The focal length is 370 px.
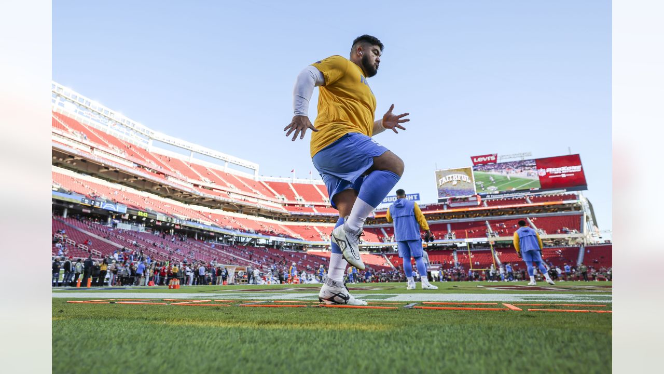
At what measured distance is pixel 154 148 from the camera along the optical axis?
3909cm

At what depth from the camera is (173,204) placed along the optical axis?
3425 centimetres

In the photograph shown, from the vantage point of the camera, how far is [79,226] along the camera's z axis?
2128 cm

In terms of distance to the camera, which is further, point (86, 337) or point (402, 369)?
point (86, 337)

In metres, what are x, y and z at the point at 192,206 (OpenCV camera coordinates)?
(-14.29, 1.99, 37.50)

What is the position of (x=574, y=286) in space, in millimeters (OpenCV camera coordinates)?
(5009, 2052, 7578)

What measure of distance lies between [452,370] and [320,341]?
459 millimetres

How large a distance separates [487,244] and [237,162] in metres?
31.2

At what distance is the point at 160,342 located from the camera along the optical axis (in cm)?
112

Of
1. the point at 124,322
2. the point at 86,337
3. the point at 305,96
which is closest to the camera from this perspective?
the point at 86,337

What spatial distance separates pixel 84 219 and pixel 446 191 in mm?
32092

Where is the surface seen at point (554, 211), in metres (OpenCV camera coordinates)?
(22.72, 2.51, 37.41)

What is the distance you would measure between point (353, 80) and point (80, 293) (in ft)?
20.2

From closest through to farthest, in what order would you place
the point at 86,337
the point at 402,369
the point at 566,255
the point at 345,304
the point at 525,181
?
1. the point at 402,369
2. the point at 86,337
3. the point at 345,304
4. the point at 566,255
5. the point at 525,181

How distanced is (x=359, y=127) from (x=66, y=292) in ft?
22.5

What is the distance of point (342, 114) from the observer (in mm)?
2619

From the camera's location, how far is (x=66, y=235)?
62.2ft

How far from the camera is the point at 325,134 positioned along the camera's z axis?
257cm

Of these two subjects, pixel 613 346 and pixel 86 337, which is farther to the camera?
pixel 86 337

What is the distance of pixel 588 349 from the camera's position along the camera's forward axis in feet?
3.02

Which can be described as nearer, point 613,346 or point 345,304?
point 613,346

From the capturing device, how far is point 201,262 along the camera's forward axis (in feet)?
74.9

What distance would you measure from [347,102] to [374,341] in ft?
6.26
